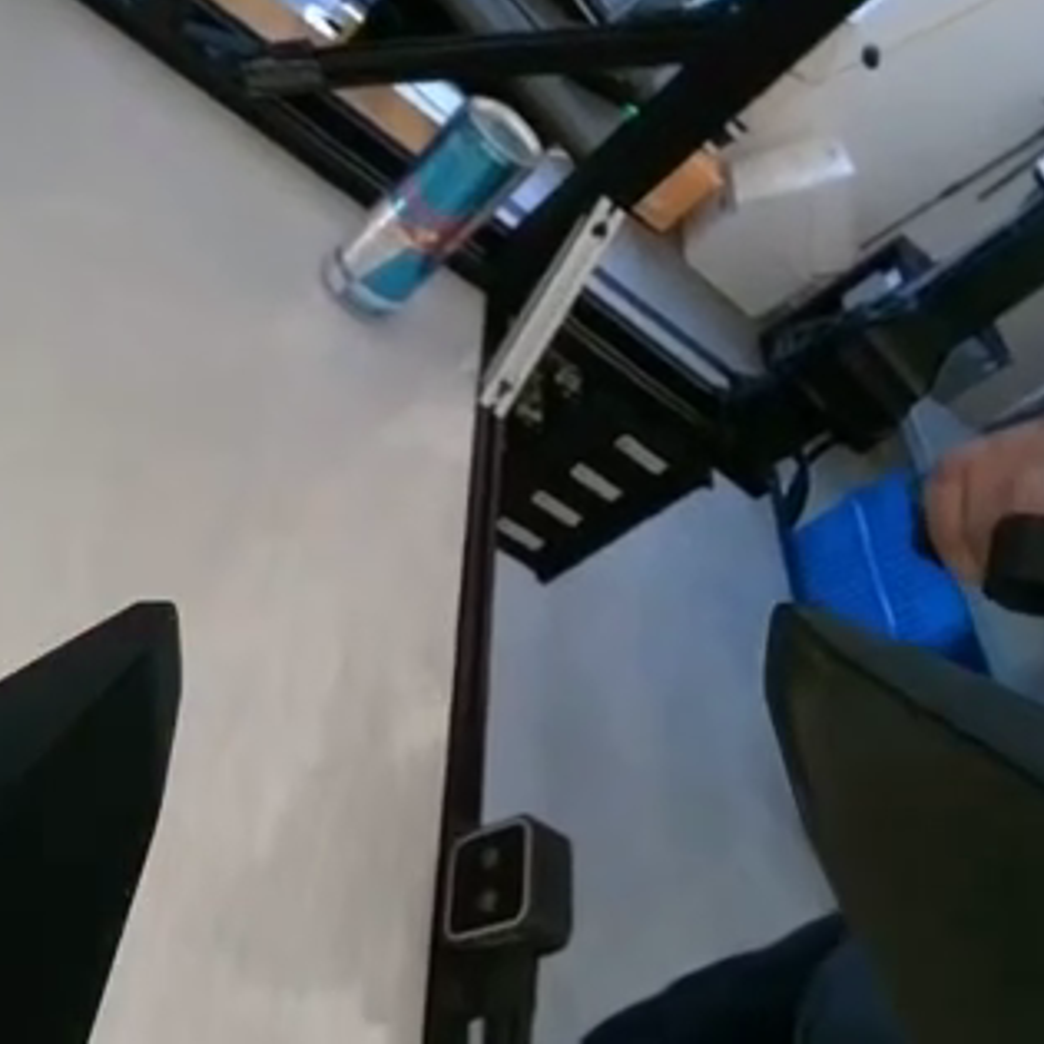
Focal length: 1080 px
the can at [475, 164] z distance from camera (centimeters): 56.3
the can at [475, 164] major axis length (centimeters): 13.8
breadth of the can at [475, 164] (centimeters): 4.7
